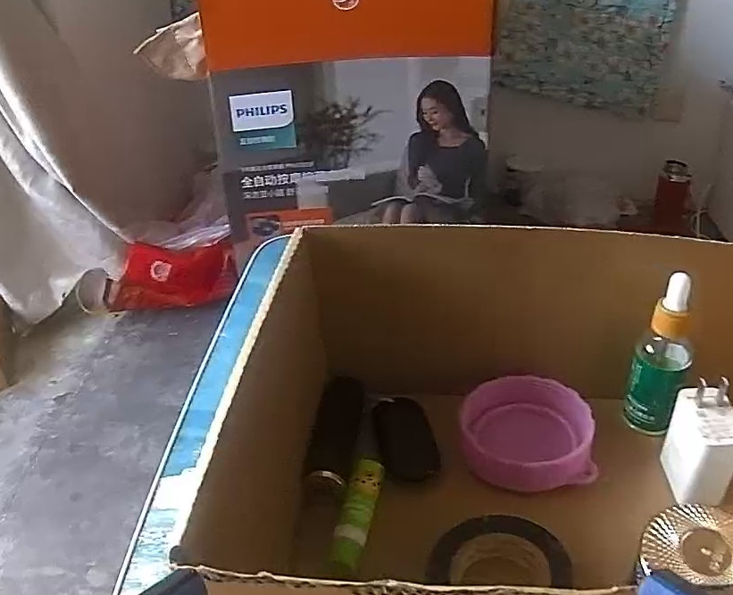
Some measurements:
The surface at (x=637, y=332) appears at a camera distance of 0.37 m.
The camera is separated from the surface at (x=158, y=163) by 1.48 m.
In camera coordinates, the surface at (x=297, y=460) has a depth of 0.33 m.
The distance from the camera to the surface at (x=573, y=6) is 1.52 m.
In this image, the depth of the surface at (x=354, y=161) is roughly 1.11 m.
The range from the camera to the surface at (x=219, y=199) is 1.42 m.
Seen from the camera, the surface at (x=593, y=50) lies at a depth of 1.57 m.
